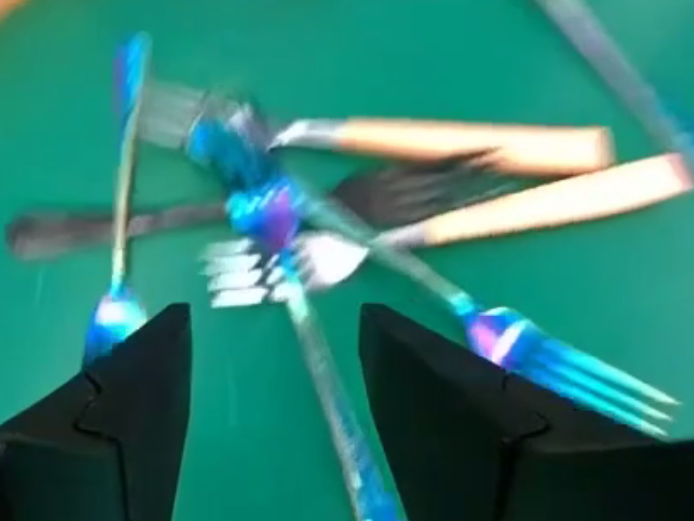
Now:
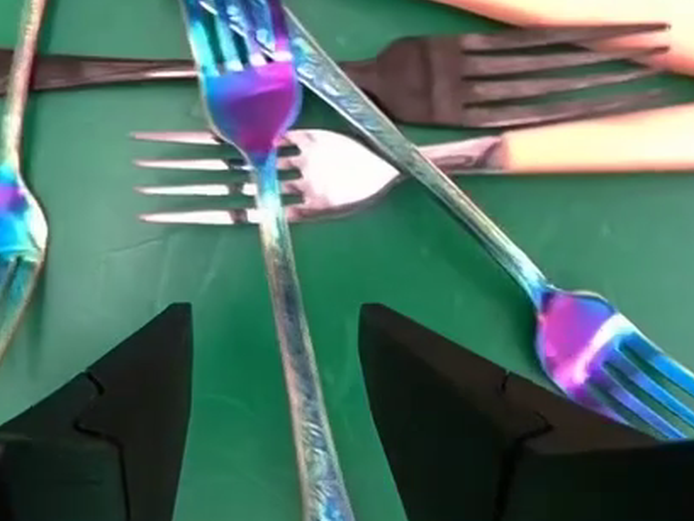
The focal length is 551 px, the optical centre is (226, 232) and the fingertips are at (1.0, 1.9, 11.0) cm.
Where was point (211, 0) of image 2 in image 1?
[232, 164]
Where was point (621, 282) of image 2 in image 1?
[522, 304]
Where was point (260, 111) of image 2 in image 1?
[274, 224]
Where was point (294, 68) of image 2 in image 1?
[291, 197]
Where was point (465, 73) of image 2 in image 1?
[390, 191]
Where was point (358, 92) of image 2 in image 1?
[331, 206]
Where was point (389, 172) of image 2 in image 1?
[361, 252]
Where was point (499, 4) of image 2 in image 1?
[401, 149]
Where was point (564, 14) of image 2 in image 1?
[440, 150]
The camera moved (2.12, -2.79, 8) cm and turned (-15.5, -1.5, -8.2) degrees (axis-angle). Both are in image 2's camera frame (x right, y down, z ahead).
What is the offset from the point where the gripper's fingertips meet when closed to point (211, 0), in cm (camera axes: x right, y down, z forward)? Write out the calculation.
Same point in image 1: (232, 164)
Lens distortion: small
With the camera's turn undone = (232, 164) rotated by (15.5, 1.5, 8.2) degrees = (269, 7)
Disparity in x = 269 - 211 = 58 px
Pixels from centre = 269 - 226 = 43 px
Depth = (focal length * move right - pixels from centre * move ahead) / disparity = (551 * 2.12 - 43 * 8) / 58 = (1168.12 - 344) / 58 = 824.12 / 58 = 14.2 cm
Right of the camera = (x - centre x) * depth / focal length = (211 - 226) * 14.2 / 551 = -0.4 cm
Down from the camera = (y - centre y) * depth / focal length = (0 - 232) * 14.2 / 551 = -6.0 cm
From the fingertips = (right, down, depth) - fingertips = (-0.4, -6.0, 14.2) - (1.0, 1.9, 11.0) = (-1.4, -7.9, 3.2) cm
Between the fingers? no
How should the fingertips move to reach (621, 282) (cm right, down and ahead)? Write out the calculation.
Same point in image 1: (522, 304)
Lens distortion: small
With the camera's turn undone = (522, 304) rotated by (15.5, 1.5, 8.2) degrees = (535, 198)
Disparity in x = 535 - 621 = -86 px
Pixels from centre = 535 - 226 = 309 px
Depth = (focal length * move right - pixels from centre * move ahead) / disparity = (551 * 2.12 - 309 * 8) / (-86) = (1168.12 - 2472) / (-86) = -1303.88 / (-86) = 15.2 cm
Right of the camera ≈ 11.1 cm
Down from the camera ≈ 1.4 cm
From the fingertips = (right, down, depth) - fingertips = (11.1, 1.4, 15.2) - (1.0, 1.9, 11.0) = (10.1, -0.5, 4.2) cm
Between the fingers? no
